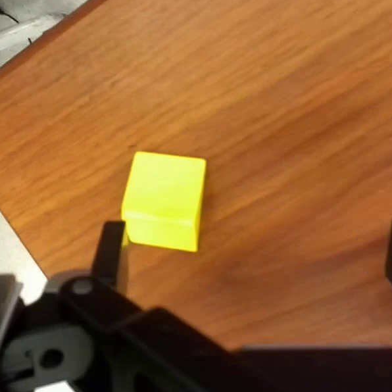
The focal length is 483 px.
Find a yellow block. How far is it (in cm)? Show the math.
Position in the image: (165, 202)
Endpoints: (157, 247), (167, 155)
Size in the image = √((167 − 157)² + (247 − 155)²) = 93 px
True size ≈ 3.7 cm
Distance from the camera = focal length × true size ÷ size in the image = 483 × 3.7 ÷ 93 = 19.2 cm
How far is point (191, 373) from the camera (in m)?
0.080
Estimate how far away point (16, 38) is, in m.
0.861
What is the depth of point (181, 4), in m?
0.180
